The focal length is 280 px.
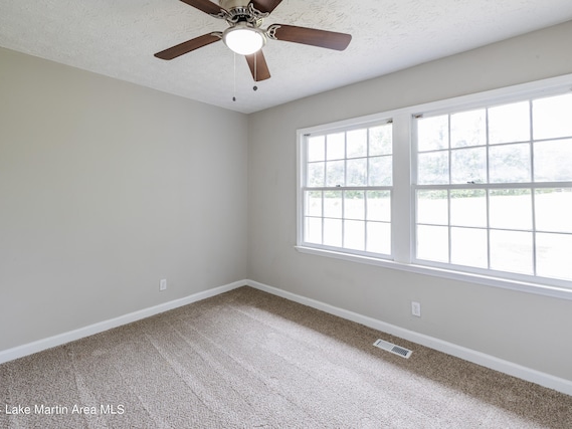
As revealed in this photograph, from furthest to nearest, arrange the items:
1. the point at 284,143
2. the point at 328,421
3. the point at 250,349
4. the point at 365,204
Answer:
the point at 284,143, the point at 365,204, the point at 250,349, the point at 328,421

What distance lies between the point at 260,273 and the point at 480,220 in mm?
2675

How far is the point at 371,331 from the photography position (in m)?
2.71

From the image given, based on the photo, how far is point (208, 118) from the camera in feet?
11.6

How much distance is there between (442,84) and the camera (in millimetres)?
2351

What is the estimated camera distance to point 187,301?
3.37 m

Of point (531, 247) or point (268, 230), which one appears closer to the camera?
point (531, 247)

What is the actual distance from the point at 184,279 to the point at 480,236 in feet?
10.1

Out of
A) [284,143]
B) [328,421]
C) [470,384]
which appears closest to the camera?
[328,421]

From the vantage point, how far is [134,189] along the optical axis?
293 cm

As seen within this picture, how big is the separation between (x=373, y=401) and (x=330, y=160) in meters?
2.34

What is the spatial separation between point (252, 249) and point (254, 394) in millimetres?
2297

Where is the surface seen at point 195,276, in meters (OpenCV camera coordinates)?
(-1.14, 0.78, 3.47)

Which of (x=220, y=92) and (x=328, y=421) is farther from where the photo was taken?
(x=220, y=92)

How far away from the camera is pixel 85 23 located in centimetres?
189

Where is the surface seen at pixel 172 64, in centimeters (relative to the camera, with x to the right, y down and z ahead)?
(-101, -134, 246)

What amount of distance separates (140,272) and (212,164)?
61.6 inches

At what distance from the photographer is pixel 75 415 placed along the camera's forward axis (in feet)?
5.51

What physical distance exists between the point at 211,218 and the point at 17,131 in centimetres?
198

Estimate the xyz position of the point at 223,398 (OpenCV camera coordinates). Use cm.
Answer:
(-41, 121, 182)

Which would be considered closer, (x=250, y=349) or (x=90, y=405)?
(x=90, y=405)

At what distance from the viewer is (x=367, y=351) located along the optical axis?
2.37 metres

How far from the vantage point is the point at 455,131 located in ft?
7.67
